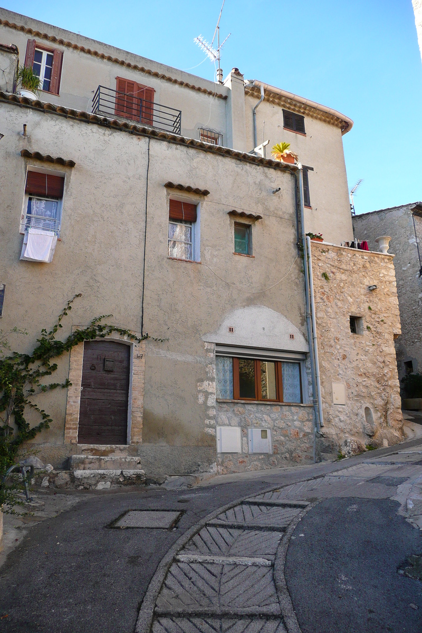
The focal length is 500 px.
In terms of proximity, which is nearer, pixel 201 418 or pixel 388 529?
pixel 388 529

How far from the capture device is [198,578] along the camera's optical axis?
4.45 m

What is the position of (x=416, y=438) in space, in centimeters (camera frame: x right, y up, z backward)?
(497, -295, -1211)

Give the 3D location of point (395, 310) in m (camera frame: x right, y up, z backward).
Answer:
(4.87, 0.15, -13.26)

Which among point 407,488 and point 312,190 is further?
point 312,190

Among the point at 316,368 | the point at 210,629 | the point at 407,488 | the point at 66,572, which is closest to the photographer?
the point at 210,629

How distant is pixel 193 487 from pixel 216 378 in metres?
2.42

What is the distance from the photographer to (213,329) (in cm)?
1075

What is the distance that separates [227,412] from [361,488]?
157 inches

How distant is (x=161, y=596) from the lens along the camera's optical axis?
409 centimetres

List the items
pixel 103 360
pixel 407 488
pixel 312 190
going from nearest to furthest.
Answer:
pixel 407 488 < pixel 103 360 < pixel 312 190

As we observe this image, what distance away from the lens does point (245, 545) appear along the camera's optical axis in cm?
518

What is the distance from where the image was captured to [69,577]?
442cm

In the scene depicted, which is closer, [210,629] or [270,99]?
[210,629]

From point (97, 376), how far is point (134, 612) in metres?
6.06

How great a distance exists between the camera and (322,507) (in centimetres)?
607

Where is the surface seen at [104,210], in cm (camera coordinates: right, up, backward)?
(-219, 218, -1037)

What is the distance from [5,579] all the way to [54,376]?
16.3 ft

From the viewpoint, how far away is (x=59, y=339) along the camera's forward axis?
30.5 ft

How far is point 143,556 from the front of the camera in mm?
4879

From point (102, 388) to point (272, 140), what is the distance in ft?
35.6

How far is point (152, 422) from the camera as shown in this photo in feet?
31.7

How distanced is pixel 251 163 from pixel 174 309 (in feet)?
15.0
